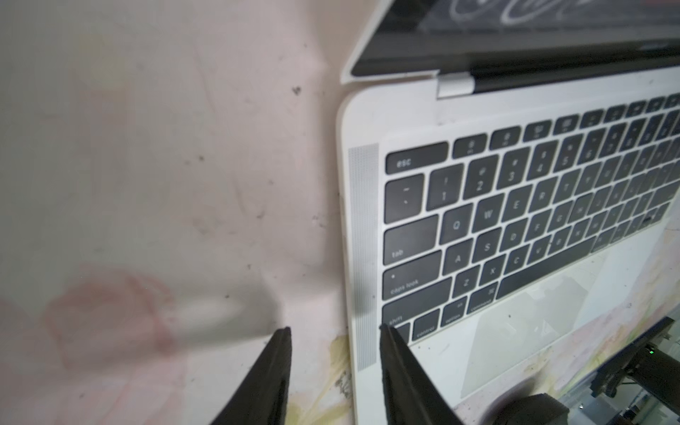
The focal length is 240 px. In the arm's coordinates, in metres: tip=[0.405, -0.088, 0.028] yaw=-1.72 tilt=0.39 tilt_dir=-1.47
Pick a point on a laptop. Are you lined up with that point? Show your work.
Laptop: at (508, 137)
Spot straight below the gripper: (329, 327)
Error right in the picture ≈ 0.071 m
Error up in the picture ≈ 0.071 m
Picture right, in the arm's axes = (cos(yaw), sin(yaw)) = (cos(-1.72), sin(-1.72)) = (-0.149, -0.989)
Picture up, in the arm's axes = (-sin(yaw), cos(yaw)) = (0.989, -0.149)
Move = error right · picture right + error up · picture up = 0.071 · (-0.149, -0.989) + 0.071 · (0.989, -0.149) = (0.060, -0.081) m
Goal = tip + move = (0.405, -0.088) + (0.060, -0.081) = (0.465, -0.169) m
Distance to move = √(0.060² + (-0.081)²) = 0.101 m
Lined up (within 0.02 m)? 0.101 ≥ 0.02, so no
